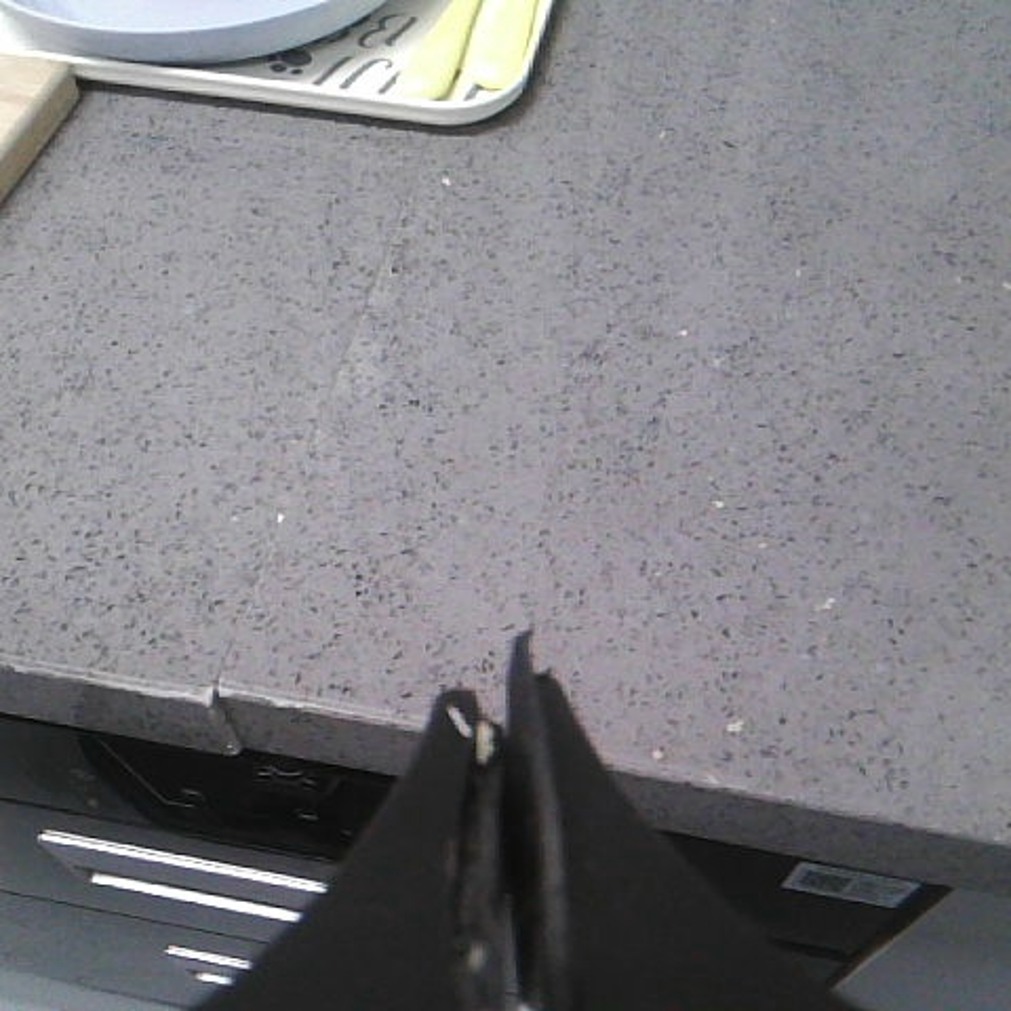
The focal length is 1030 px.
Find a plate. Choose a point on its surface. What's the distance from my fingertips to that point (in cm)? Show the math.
Where the fingertips would meet: at (508, 765), depth ≈ 11.7 cm
Plate: at (121, 32), depth ≈ 41.9 cm
Forward = object depth - fingertip depth = 41.9 - 11.7 = 30.2 cm
Right of the fingertips ≈ -14.7 cm
Down from the fingertips ≈ -21.1 cm
Straight-line distance = sqrt(forward^2 + right^2 + down^2) = sqrt(30.2^2 + (-14.7)^2 + (-21.1)^2) = 39.7 cm
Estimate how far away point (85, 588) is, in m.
0.304
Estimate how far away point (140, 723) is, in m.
0.305
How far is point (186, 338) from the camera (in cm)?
36.4
